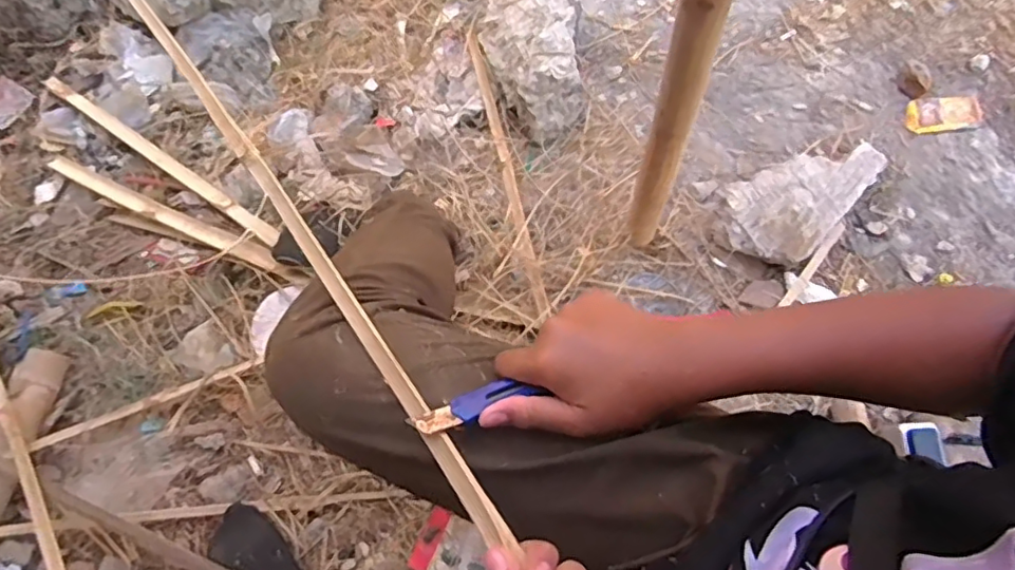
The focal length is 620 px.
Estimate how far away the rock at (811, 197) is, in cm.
89.7
